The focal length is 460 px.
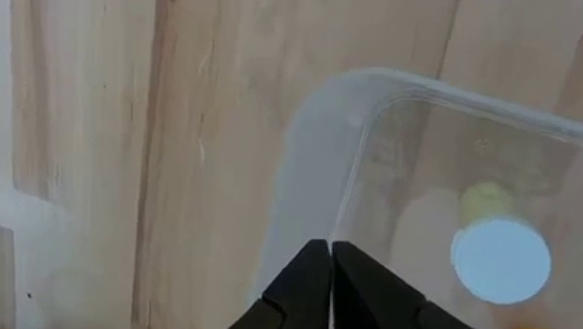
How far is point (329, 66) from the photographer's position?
210 millimetres

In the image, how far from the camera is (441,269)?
212mm

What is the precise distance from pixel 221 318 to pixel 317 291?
19.7cm

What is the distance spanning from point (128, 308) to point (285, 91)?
0.165 meters

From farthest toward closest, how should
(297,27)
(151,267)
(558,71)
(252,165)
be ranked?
(151,267) → (252,165) → (297,27) → (558,71)

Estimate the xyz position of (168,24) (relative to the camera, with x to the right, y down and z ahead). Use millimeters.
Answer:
(-61, -68, 230)

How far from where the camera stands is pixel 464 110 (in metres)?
0.195

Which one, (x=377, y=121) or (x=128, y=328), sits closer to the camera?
(x=377, y=121)

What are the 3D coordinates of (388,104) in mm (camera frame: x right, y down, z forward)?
(43, -26, 204)

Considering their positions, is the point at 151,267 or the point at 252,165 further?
the point at 151,267

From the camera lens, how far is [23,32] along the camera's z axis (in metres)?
0.259

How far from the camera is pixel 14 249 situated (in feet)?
0.972

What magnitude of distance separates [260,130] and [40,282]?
7.44 inches

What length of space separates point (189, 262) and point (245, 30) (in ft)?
0.419

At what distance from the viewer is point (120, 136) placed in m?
0.253

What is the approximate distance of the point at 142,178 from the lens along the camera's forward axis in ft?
0.833

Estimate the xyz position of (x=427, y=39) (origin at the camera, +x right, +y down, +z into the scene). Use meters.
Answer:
(0.057, -0.052, 0.194)

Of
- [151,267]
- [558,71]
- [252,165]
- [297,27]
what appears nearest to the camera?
[558,71]

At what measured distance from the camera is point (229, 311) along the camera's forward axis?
0.832 ft

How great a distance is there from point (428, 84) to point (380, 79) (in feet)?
0.068

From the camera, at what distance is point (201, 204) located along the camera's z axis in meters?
0.245

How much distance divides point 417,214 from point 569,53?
8.8cm
